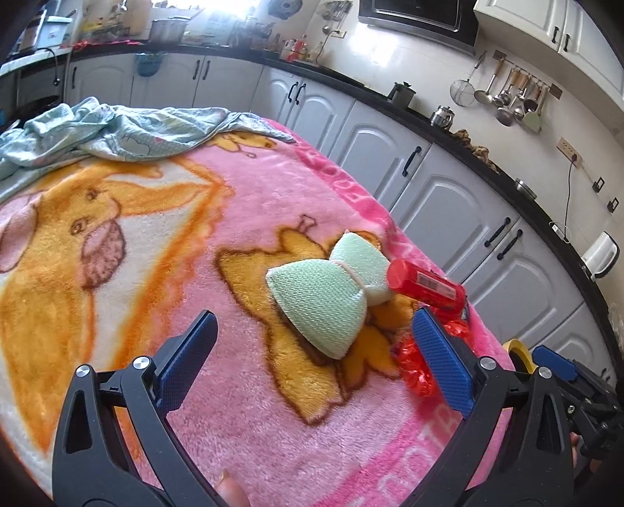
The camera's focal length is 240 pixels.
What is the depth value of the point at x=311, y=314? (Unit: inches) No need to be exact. Around 7 inches.
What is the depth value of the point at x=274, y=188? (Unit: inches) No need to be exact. Around 13 inches.
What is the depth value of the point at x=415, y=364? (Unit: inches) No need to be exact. Around 6 inches.
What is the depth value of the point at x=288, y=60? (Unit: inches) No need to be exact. Around 53 inches.
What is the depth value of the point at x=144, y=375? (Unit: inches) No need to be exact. Around 2 inches.
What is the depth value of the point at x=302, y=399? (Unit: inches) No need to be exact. Around 6 inches.
